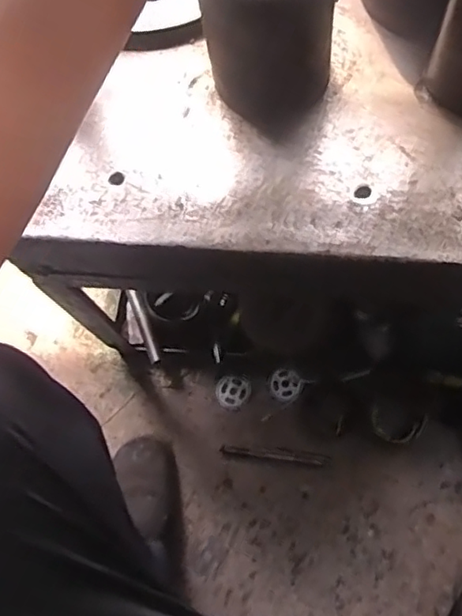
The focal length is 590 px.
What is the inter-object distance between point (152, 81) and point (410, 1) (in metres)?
0.26

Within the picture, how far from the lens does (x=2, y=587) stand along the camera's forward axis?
446 millimetres

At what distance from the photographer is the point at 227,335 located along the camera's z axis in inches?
36.38

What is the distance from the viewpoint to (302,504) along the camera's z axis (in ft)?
2.81

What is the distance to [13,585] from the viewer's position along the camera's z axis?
446 mm

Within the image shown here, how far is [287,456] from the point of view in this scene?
0.88m

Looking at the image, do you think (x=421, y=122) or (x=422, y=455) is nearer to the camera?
(x=421, y=122)

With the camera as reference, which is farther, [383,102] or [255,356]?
[255,356]

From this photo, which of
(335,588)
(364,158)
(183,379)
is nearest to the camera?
(364,158)

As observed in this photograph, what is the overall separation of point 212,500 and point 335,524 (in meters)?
0.18

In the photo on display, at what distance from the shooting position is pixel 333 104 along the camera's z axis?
21.45 inches

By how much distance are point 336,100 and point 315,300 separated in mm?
321

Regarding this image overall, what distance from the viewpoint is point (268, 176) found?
53.0 centimetres

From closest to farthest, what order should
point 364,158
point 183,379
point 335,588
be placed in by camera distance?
point 364,158
point 335,588
point 183,379

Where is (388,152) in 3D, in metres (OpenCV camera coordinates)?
(0.143, -0.142, 0.522)

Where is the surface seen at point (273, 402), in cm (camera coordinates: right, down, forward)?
(6.5, 13.9, 89.8)

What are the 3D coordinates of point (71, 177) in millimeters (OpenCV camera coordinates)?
(-145, -120, 549)

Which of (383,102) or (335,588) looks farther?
(335,588)

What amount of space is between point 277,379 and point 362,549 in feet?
0.85

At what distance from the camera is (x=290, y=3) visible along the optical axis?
0.41 m

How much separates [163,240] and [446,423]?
0.54 meters

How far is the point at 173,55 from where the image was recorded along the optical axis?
57.9 centimetres

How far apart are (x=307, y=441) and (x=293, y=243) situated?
437mm
